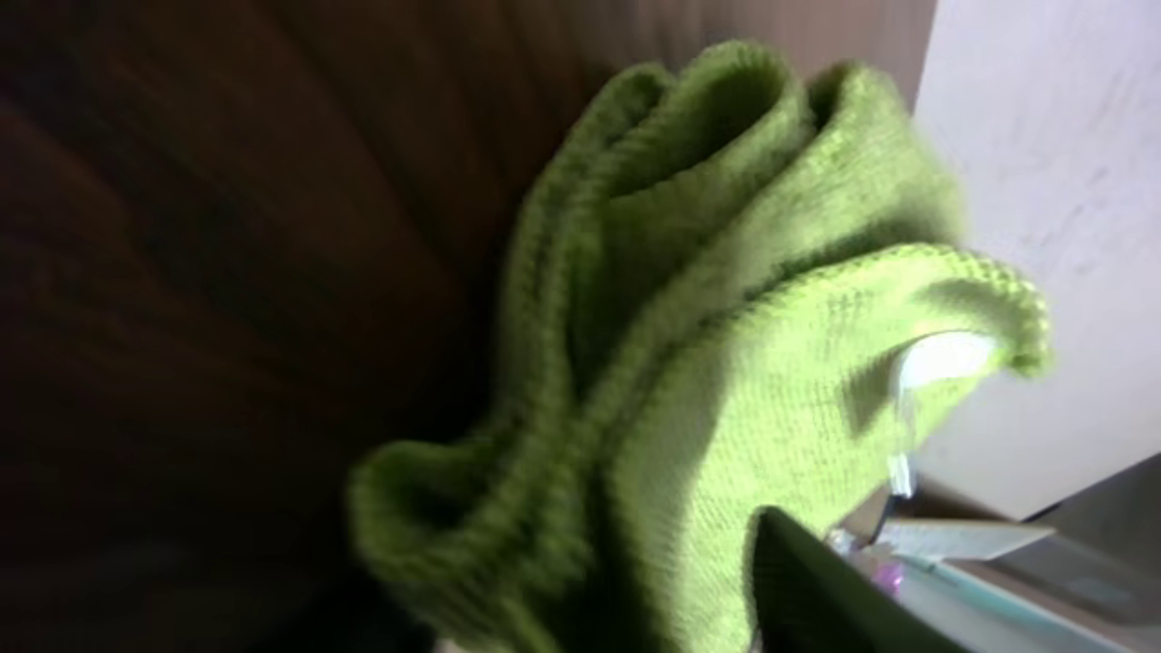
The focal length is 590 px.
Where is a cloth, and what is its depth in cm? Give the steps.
Location: (735, 260)
Edge pixels: (415, 614), (916, 138)
Span in the image = sqrt((916 - 415)^2 + (614 - 138)^2) = 691 px
Real span ≈ 9.6 cm
Depth = focal length * real span / span in the image = 590 * 9.6 / 691 = 8.2 cm
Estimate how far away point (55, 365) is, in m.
0.05
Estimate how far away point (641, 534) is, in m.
0.08
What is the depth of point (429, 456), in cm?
7.5
